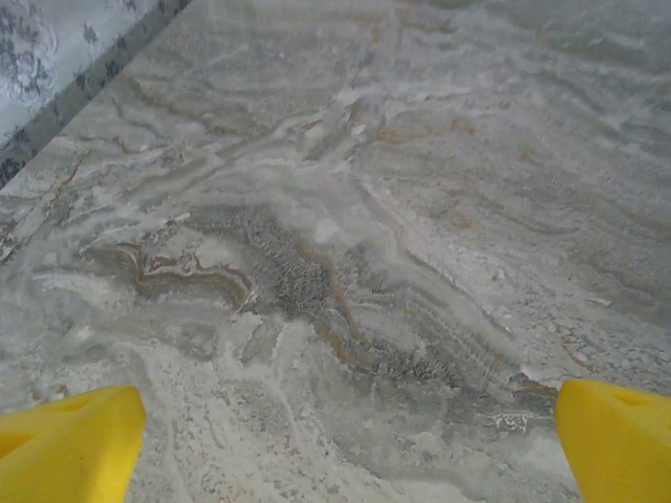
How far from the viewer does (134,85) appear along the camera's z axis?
0.902 ft

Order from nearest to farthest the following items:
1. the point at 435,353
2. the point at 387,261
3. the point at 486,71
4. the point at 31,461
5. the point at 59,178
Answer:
the point at 31,461 → the point at 435,353 → the point at 387,261 → the point at 59,178 → the point at 486,71

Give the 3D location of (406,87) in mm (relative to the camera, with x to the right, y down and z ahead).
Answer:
(42, -106, 265)

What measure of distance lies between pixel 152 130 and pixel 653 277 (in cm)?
27.5

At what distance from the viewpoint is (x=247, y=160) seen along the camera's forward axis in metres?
0.231

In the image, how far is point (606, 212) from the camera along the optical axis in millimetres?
201

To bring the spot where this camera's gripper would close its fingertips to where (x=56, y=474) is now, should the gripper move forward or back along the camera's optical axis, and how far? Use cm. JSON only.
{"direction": "back", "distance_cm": 2.5}

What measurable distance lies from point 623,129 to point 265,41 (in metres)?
0.245

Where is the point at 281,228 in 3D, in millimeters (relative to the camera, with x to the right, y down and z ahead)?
(-29, -11, 202)

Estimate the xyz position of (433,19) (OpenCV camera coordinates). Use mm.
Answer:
(71, -179, 313)

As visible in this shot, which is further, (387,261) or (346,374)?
(387,261)

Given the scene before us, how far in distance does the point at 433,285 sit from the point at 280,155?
0.114 meters

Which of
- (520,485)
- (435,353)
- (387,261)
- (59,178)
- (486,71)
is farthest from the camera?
(486,71)

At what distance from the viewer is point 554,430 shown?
5.76 inches

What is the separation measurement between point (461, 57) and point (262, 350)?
0.783ft

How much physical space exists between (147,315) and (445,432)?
13.1 cm

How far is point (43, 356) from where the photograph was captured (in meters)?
0.168

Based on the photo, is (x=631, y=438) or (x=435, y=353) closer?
(x=631, y=438)

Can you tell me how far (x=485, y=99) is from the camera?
10.05 inches

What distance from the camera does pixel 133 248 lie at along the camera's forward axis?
0.198 meters

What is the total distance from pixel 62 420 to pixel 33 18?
11.49 inches

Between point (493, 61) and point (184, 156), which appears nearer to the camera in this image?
point (184, 156)

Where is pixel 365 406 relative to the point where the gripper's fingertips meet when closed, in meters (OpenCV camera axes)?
(0.008, 0.023, 0.061)

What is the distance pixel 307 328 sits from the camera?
0.172m

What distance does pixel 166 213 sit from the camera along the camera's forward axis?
0.691ft

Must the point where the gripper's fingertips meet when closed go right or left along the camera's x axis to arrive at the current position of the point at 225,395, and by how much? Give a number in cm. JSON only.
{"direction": "left", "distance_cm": 4.5}

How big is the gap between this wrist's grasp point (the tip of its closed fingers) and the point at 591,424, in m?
0.050
